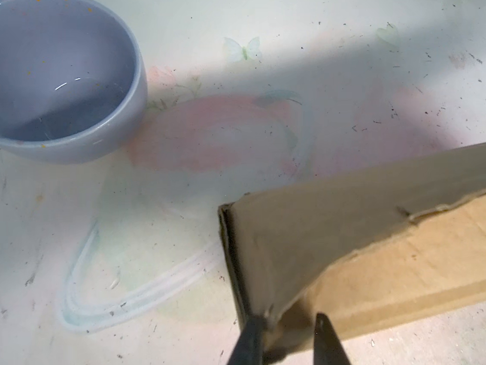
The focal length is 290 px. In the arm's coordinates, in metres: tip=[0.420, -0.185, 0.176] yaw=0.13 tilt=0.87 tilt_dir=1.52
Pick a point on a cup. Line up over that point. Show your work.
Cup: pixel (43, 88)
Where the gripper would land: (283, 328)
Error right in the image ≈ -0.183 m
Error up in the image ≈ 0.164 m
Image right, in the arm's axes = (cos(yaw), sin(yaw)) = (cos(0.13), sin(0.13)) = (0.992, 0.130)
Image up, in the arm's axes = (-sin(yaw), cos(yaw)) = (-0.130, 0.992)
Move = error right · image right + error up · image up = -0.183 · (0.992, 0.130) + 0.164 · (-0.130, 0.992) = (-0.203, 0.139) m
Goal = tip + move = (0.420, -0.185) + (-0.203, 0.139) = (0.217, -0.046) m
Distance to move = √((-0.203)² + 0.139²) = 0.246 m
Lined up before moving (within 0.02 m)? 0.246 ≥ 0.02, so no
